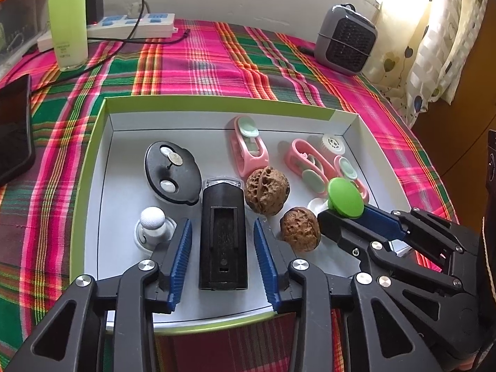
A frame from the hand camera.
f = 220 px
Camera distance of the black case at (222, 236)?
a. 0.17 meters
b. 0.28 meters
c. 0.11 meters
c.
Camera distance of the tray at (89, 190)?
a. 0.11 meters
b. 0.16 meters
c. 0.23 meters
a.
0.04 meters of clearance, enough for the black case at (222, 236)?
a. Yes
b. No
a.
Say how far the black case at (222, 236) is from the tray at (89, 190).
a. 0.31 meters
b. 0.60 meters
c. 0.08 meters
d. 0.16 meters
c.
